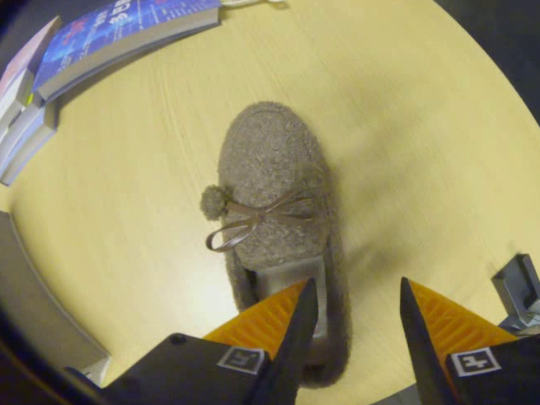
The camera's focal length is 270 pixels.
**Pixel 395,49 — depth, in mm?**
Maybe 256 millimetres.

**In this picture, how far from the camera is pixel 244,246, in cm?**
The depth is 15.9 centimetres.

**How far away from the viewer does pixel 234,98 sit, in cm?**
Somewhere near 25.8 centimetres.

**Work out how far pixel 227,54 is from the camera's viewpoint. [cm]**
I'd estimate 27.4 centimetres.

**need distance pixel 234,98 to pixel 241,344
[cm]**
About 24.5 centimetres.

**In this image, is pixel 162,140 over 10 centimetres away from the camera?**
Yep.

